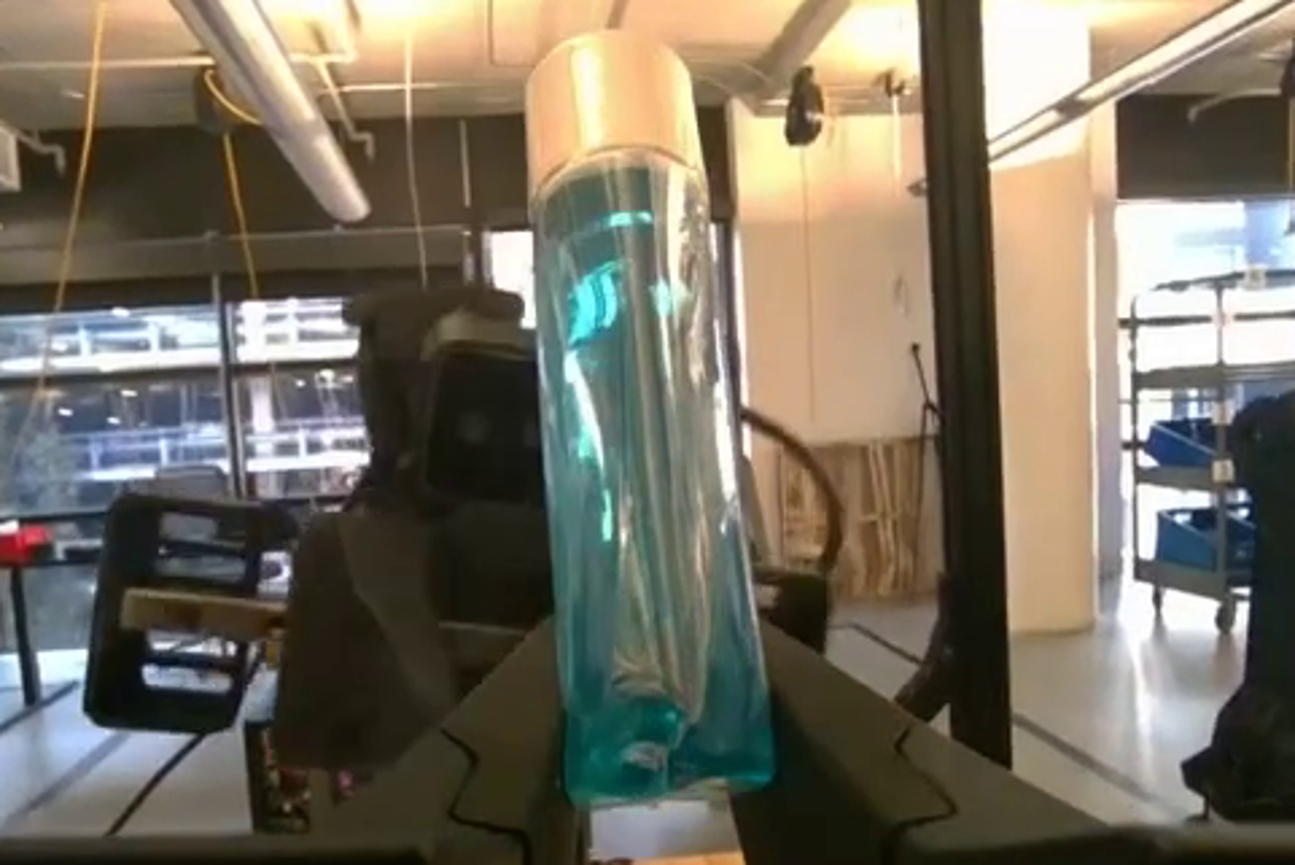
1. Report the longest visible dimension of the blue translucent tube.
6.5 cm
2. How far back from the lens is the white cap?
9.9 cm
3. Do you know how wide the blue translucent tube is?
1.9 cm
